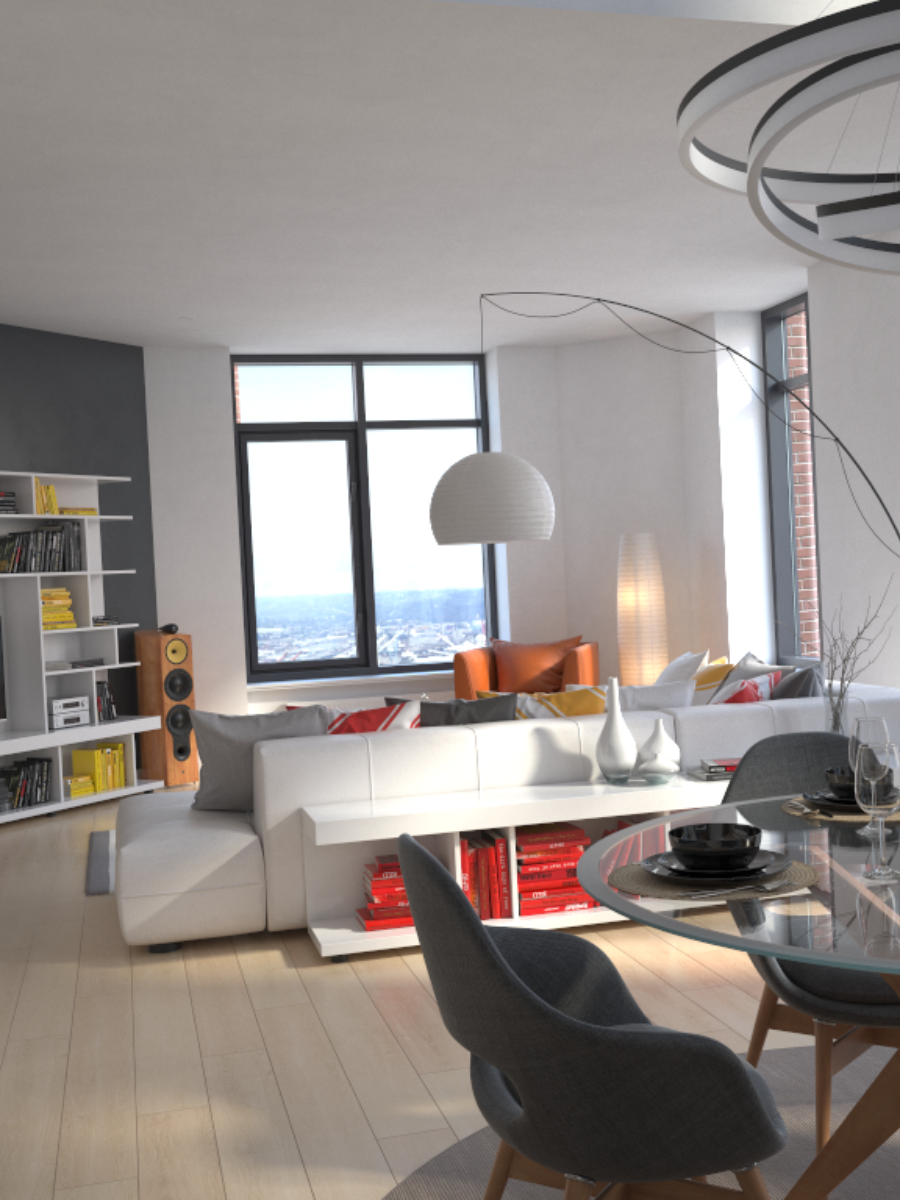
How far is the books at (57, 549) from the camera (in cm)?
867.8
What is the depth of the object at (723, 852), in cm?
238.4
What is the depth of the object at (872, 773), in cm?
270.0
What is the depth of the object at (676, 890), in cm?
238.3
